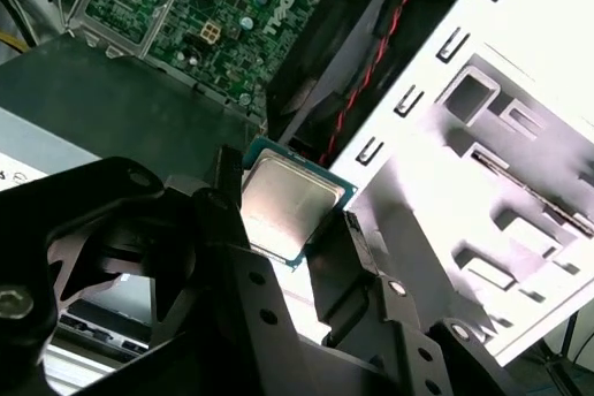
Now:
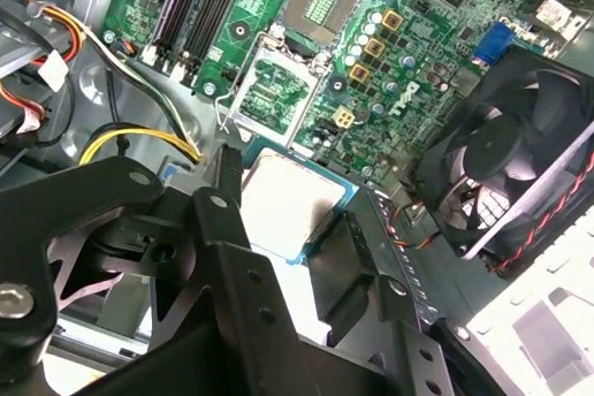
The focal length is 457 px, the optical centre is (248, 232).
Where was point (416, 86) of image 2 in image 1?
[290, 0]
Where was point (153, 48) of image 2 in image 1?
out of view
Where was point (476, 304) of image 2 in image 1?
hidden
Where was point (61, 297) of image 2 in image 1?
on the gripper
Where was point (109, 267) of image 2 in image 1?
on the gripper
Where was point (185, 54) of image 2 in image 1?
out of view
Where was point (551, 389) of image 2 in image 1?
hidden
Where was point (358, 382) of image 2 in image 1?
on the gripper
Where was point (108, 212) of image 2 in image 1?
on the gripper
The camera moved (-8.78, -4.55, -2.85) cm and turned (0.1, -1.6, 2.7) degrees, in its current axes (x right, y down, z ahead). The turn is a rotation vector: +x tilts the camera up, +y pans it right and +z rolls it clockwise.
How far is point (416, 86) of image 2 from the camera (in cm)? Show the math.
Match in image 1: (290, 0)
Lens distortion: small
Corrected for the turn = (290, 0) rotated by (-0.1, 1.6, -2.7) degrees = (292, -2)
Shift in x = 292 - 416 = -124 px
Pixels from centre = 292 - 248 = 44 px
Depth = (focal length * move right - pixels from centre * move ahead) / shift = (457 * (-8.78) - 44 * (-2.85)) / (-124) = (-4012.46 - (-125.4)) / (-124) = -3887.06 / (-124) = 31.3 cm
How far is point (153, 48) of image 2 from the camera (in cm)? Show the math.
Match in image 1: out of view, so can't triangulate
Depth by eye: about 28.2 cm
